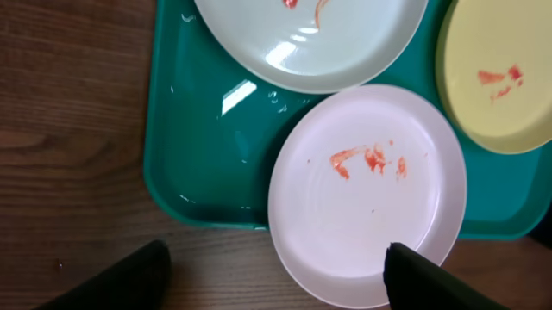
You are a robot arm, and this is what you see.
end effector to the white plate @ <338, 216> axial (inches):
5
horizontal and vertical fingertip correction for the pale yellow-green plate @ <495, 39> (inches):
right: 8, up: 2
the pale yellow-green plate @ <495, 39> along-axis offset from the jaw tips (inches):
8
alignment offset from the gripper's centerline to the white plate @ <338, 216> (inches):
right: 2, down: 3
